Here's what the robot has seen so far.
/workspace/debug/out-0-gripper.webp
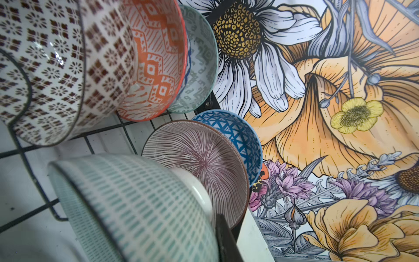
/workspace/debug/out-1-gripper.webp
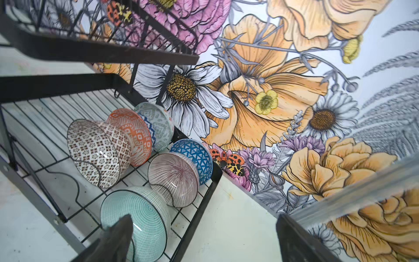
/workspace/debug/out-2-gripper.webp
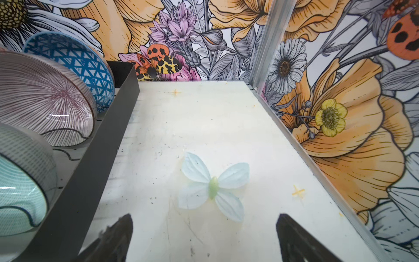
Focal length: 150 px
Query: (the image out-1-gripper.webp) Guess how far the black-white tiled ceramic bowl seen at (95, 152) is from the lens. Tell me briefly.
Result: Around 28.9 centimetres.
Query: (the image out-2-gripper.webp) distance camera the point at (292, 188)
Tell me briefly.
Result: I'd say 21.5 centimetres.
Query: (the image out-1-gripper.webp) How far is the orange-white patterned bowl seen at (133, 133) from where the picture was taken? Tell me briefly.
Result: 35.3 centimetres.
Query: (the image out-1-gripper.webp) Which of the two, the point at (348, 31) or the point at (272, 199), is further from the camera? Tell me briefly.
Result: The point at (272, 199), by depth.
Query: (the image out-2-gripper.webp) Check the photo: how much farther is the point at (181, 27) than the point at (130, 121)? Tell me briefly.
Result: It's 7.5 centimetres farther away.
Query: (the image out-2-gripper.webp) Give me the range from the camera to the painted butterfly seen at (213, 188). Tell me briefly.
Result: Around 20.3 centimetres.
